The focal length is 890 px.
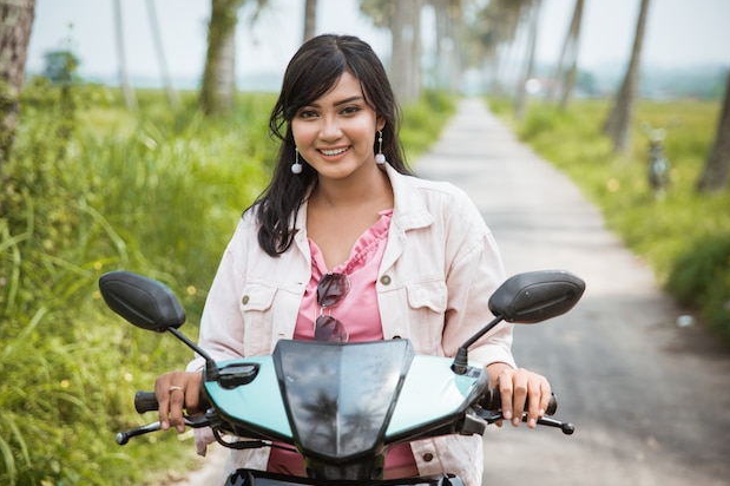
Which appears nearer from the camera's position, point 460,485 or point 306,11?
point 460,485

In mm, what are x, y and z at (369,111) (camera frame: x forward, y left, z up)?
(2221, -12, 326)

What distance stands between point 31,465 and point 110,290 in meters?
1.96

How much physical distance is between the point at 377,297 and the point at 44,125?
3521 millimetres

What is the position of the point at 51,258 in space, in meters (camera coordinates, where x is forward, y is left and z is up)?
(4.52, 1.59, -0.08)

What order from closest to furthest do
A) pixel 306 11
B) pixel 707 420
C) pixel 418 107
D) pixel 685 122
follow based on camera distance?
pixel 707 420 < pixel 306 11 < pixel 418 107 < pixel 685 122

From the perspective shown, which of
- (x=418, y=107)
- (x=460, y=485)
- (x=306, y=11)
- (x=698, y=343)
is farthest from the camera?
(x=418, y=107)

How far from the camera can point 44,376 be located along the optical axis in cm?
404

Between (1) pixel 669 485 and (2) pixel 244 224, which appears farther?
(1) pixel 669 485

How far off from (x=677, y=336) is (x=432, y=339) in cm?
523

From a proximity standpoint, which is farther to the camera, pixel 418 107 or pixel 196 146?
pixel 418 107

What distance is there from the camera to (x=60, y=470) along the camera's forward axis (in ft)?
11.9

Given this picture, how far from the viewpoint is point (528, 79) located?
39.9 m

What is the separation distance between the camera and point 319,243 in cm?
234

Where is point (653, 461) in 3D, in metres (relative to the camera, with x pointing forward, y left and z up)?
(4.64, -1.50, -1.14)

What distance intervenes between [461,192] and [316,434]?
1.00 m

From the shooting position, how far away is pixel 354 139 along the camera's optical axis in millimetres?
2194

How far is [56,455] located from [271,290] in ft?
6.42

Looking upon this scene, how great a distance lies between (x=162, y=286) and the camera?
1835 millimetres

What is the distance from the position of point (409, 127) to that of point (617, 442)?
67.8ft

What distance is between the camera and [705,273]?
7.76 meters

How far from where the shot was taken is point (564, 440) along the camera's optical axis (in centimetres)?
494

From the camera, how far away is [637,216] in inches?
457
